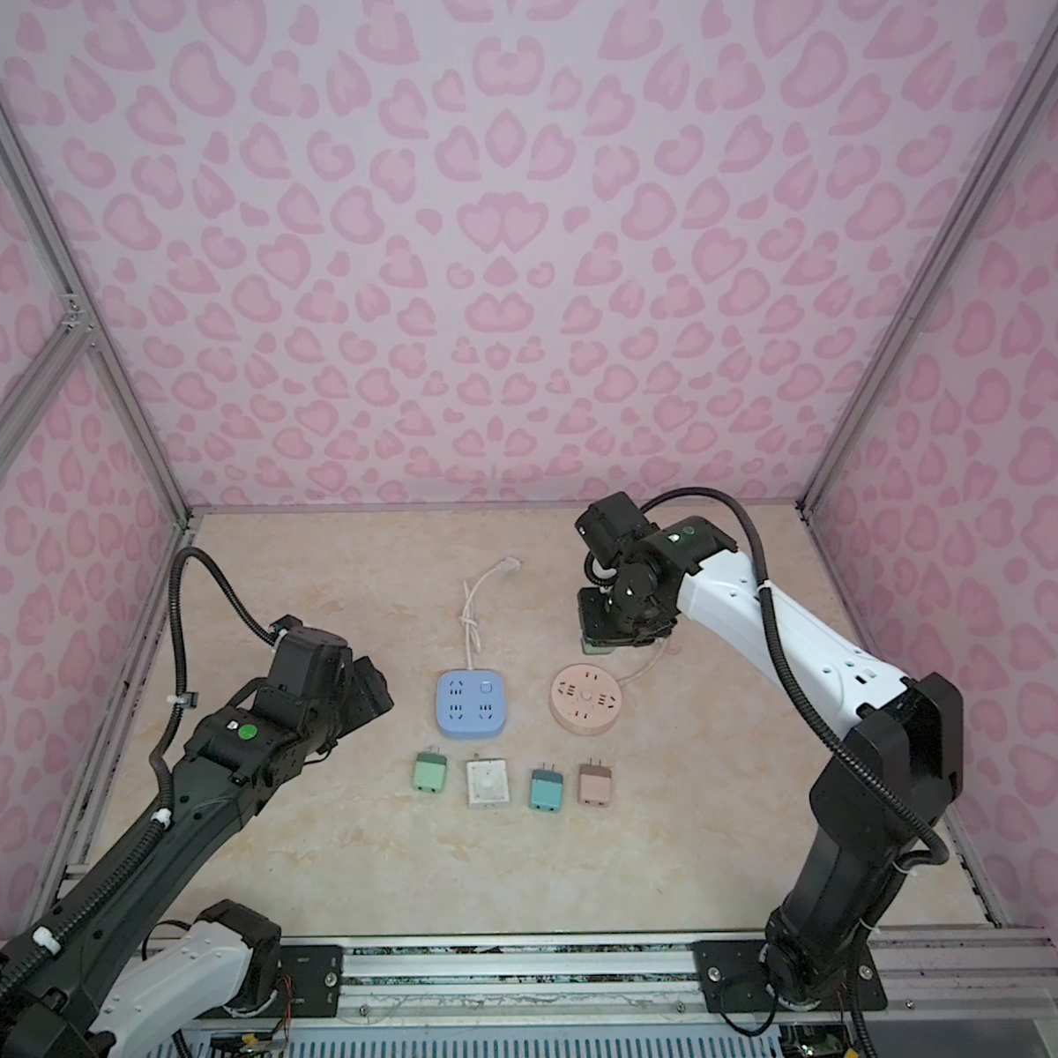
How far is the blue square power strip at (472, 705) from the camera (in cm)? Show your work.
Actual span ≈ 10.0 cm
Opposite edges: (437, 705), (507, 705)
Apparent span = 507 - 437 = 70 px
Focal length ≈ 660 px
Distance = focal length × actual span / apparent span = 660 × 10.0 / 70 = 94.3 cm
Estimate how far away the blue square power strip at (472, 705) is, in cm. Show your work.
Actual span ≈ 9.8 cm
Opposite edges: (472, 670), (472, 740)
Apparent span = 740 - 670 = 70 px
Distance = focal length × actual span / apparent span = 660 × 9.8 / 70 = 92.4 cm
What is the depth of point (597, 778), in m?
0.884
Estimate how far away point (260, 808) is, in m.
0.560
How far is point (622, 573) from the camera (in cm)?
61.2
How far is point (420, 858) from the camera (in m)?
0.844
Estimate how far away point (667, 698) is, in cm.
97.4
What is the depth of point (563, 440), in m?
1.158
